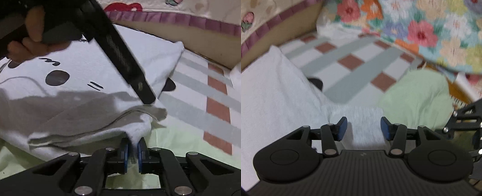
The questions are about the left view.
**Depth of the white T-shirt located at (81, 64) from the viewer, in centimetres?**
35.5 cm

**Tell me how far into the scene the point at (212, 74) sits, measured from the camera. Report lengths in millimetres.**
487 mm

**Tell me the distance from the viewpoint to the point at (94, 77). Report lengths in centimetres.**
32.5 cm

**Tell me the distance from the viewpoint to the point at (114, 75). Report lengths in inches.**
13.8 in

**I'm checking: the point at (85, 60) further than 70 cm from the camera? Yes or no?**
No

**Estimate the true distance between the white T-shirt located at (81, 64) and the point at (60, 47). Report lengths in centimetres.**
21.2 cm

